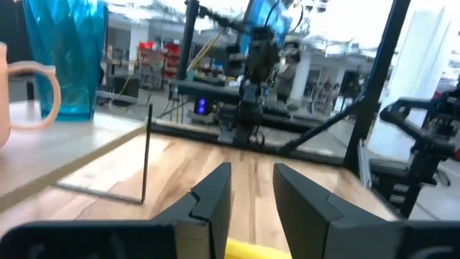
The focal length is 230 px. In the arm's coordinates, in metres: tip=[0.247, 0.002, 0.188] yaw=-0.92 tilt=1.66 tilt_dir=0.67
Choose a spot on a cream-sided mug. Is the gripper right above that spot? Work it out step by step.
Cream-sided mug: pixel (11, 68)
Where the gripper would land: below the picture
Offset right in the picture ~ -0.199 m
Offset up in the picture ~ 0.096 m
Picture right, in the arm's axes = (cos(yaw), sin(yaw)) = (cos(-0.92), sin(-0.92)) = (0.606, -0.796)
Picture up, in the arm's axes = (-sin(yaw), cos(yaw)) = (0.796, 0.606)
Move = offset right * picture right + offset up * picture up = -0.199 * (0.606, -0.796) + 0.096 * (0.796, 0.606) = (-0.044, 0.217) m
New position = tip + move = (0.247, 0.002) + (-0.044, 0.217) = (0.203, 0.219) m
Distance to move = sqrt((-0.044)**2 + 0.217**2) = 0.221 m
Lined up (within 0.02 m)? 0.221 >= 0.02, so no
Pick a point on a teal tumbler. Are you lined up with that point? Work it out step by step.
Teal tumbler: pixel (66, 22)
Where the gripper would land: below the picture
Offset right in the picture ~ -0.219 m
Offset up in the picture ~ 0.189 m
Picture right, in the arm's axes = (cos(yaw), sin(yaw)) = (cos(-0.92), sin(-0.92)) = (0.606, -0.796)
Picture up, in the arm's axes = (-sin(yaw), cos(yaw)) = (0.796, 0.606)
Move = offset right * picture right + offset up * picture up = -0.219 * (0.606, -0.796) + 0.189 * (0.796, 0.606) = (0.018, 0.289) m
New position = tip + move = (0.247, 0.002) + (0.018, 0.289) = (0.265, 0.291) m
Distance to move = sqrt(0.018**2 + 0.289**2) = 0.290 m
Lined up (within 0.02 m)? 0.290 >= 0.02, so no
